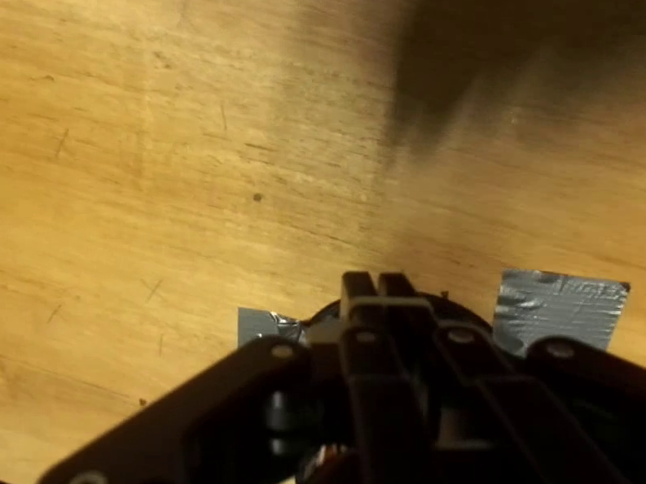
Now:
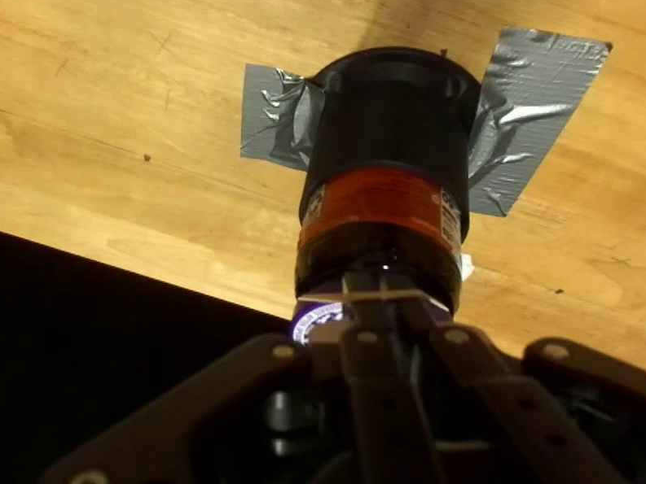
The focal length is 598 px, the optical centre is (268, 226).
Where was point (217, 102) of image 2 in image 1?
[212, 345]
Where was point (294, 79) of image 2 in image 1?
[289, 322]
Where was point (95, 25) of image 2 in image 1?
[87, 273]
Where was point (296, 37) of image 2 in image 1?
[287, 281]
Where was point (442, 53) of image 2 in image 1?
[443, 295]
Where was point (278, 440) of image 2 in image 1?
on the gripper
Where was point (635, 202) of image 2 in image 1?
out of view
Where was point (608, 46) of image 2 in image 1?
[626, 286]
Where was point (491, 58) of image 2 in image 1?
[498, 299]
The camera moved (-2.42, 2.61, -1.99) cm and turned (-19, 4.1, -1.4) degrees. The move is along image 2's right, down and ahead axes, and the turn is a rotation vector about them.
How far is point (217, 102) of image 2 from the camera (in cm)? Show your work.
Same point in image 1: (212, 345)
Lens distortion: small
With the camera's turn undone = (212, 345) rotated by (19, -4.1, 1.4) degrees = (168, 143)
Disparity in x = 168 - 217 = -49 px
Pixels from centre = 168 - 268 = -100 px
Depth = (focal length * move right - pixels from centre * move ahead) / disparity = (598 * (-2.42) - (-100) * (-1.99)) / (-49) = (-1447.16 - 199) / (-49) = -1646.16 / (-49) = 33.6 cm
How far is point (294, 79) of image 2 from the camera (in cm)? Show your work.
Same point in image 1: (289, 322)
Lens distortion: small
With the camera's turn undone = (289, 322) rotated by (19, -4.1, 1.4) degrees = (246, 122)
Disparity in x = 246 - 294 = -48 px
Pixels from centre = 246 - 268 = -22 px
Depth = (focal length * move right - pixels from centre * move ahead) / disparity = (598 * (-2.42) - (-22) * (-1.99)) / (-48) = (-1447.16 - 43.78) / (-48) = -1490.94 / (-48) = 31.1 cm
